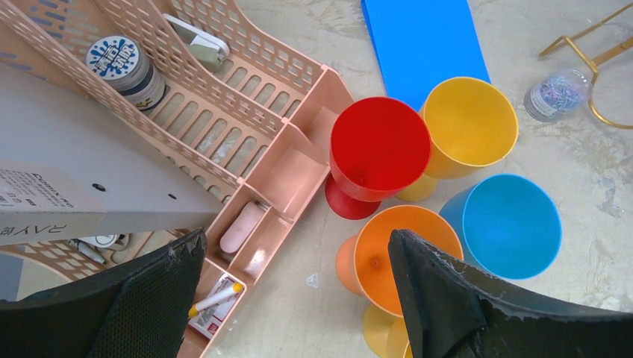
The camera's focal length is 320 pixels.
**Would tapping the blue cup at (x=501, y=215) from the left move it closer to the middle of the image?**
no

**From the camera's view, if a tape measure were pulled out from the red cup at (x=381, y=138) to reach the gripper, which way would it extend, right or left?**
left

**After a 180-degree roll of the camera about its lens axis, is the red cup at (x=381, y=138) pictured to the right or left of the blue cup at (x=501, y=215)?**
right

